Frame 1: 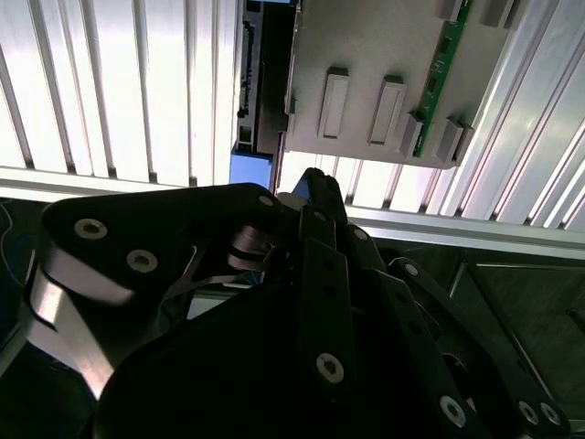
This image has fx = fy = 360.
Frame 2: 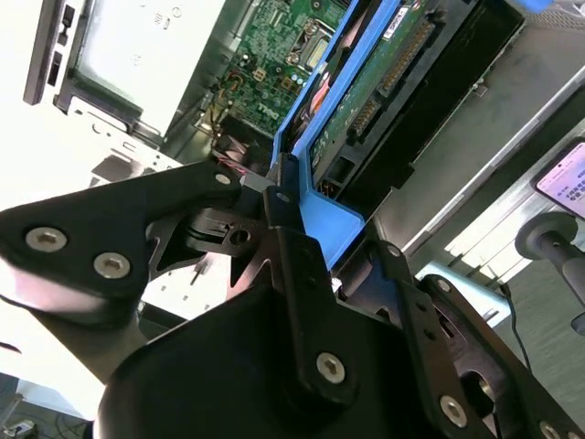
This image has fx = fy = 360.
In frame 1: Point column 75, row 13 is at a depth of 28.1 cm.
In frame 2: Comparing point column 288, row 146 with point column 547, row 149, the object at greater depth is point column 547, row 149.
